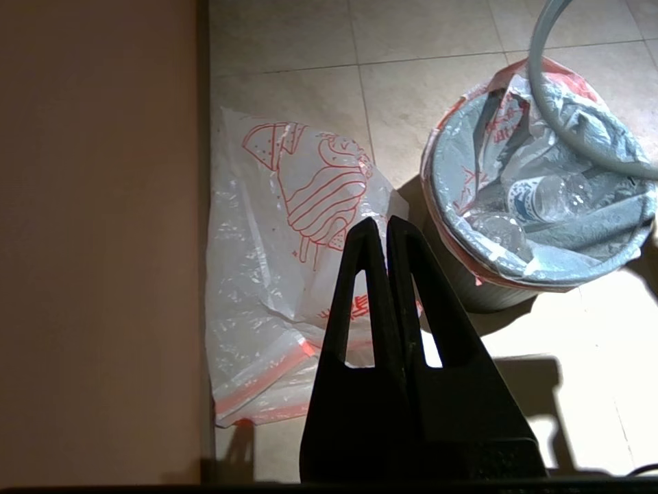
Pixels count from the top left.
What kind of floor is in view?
It is a floor of light-coloured tiles.
Which of the spot at pixel (234, 411) or the spot at pixel (8, 438) is the shorter distance from the camera?
the spot at pixel (8, 438)
How far into the scene is the new bag at (274, 275), counting from the camera in inches? Say it as you would aloud.
twenty-five inches
Depth check: which is nearer the camera, the spot at pixel (17, 267) or the spot at pixel (226, 289)?
the spot at pixel (17, 267)
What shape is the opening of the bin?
The opening is round.
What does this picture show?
A black gripper points over a tiled floor towards a white plastic bag with red printing, next to a lined bin holding a clear plastic bottle and other rubbish.
I'd like to know the distance between the spot at pixel (459, 137) and the new bag at (274, 275). Give it in inches. Say it as you would aloud.
twelve inches
